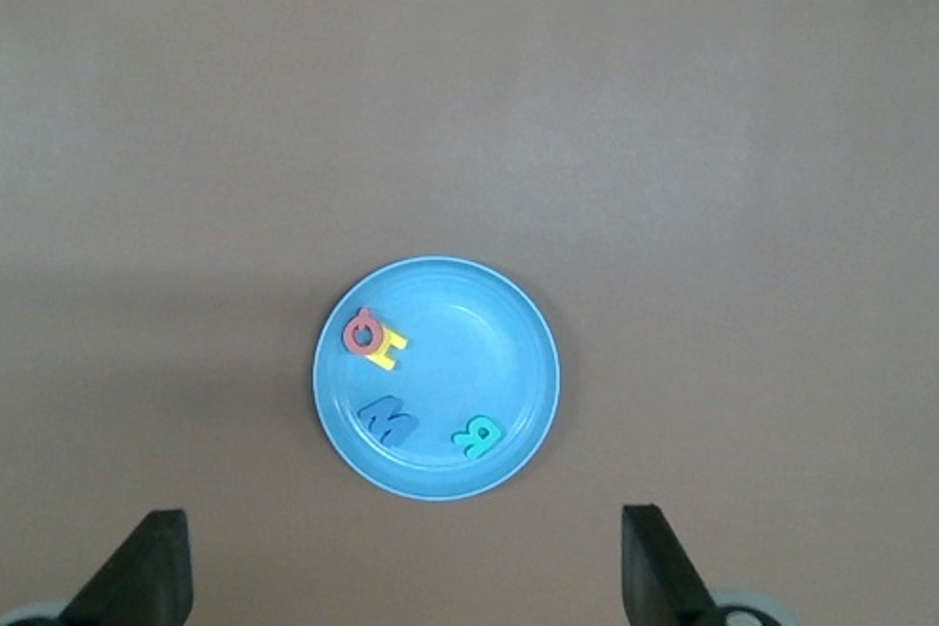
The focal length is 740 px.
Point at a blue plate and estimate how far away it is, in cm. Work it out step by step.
Pixel: (437, 370)
Opposite edges: (313, 378), (558, 378)
Apparent size = 558 - 313 = 245 px
Physical size: about 19.7 cm
Depth = focal length * physical size / apparent size = 740 * 19.7 / 245 = 59.5 cm
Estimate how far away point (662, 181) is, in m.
0.605
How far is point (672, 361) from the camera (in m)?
0.610
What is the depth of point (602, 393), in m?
0.611
